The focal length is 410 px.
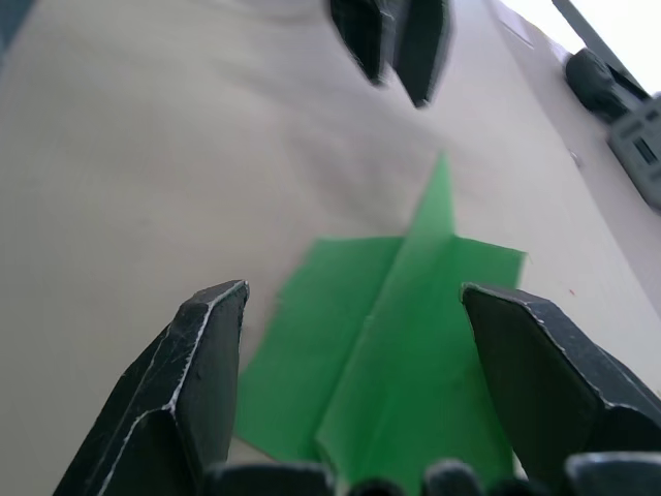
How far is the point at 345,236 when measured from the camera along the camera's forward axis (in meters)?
0.165

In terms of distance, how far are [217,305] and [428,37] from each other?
0.146 metres

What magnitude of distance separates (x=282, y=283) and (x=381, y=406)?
0.052m

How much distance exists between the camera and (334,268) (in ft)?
0.488

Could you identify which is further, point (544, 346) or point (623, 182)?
point (623, 182)

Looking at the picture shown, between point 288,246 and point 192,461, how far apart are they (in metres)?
0.093

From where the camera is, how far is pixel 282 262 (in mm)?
143

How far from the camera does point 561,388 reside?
6.4 cm

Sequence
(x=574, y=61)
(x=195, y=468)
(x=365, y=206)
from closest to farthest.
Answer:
(x=195, y=468) → (x=365, y=206) → (x=574, y=61)

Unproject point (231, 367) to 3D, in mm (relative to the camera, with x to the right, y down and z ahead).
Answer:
(-21, 25, 84)

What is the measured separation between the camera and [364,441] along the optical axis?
0.099 m

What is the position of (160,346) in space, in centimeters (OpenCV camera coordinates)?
(-2.9, 1.7, 6.8)

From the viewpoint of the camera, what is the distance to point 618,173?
43.7 cm

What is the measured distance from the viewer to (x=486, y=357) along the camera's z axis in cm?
8.8

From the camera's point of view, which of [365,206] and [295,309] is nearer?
[295,309]

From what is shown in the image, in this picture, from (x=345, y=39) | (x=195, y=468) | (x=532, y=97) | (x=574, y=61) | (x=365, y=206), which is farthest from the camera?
(x=574, y=61)

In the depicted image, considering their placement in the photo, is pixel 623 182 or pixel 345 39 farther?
pixel 623 182

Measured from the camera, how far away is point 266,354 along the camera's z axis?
0.114 metres

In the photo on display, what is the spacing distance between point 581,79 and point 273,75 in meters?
0.443

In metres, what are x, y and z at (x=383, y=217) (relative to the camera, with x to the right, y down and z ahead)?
(0.023, -0.012, 0.181)

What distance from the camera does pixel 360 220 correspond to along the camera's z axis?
0.571 ft

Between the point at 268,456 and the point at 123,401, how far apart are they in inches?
1.90

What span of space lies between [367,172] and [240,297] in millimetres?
116
